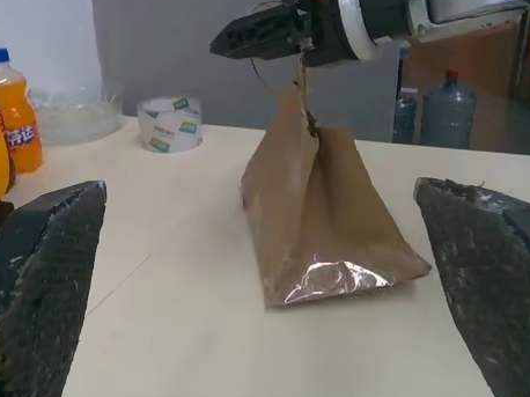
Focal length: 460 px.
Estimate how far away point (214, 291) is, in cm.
34.6
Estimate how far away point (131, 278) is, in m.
0.367
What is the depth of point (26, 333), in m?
0.063
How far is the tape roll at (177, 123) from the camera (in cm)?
63.6
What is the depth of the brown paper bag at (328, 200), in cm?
33.1
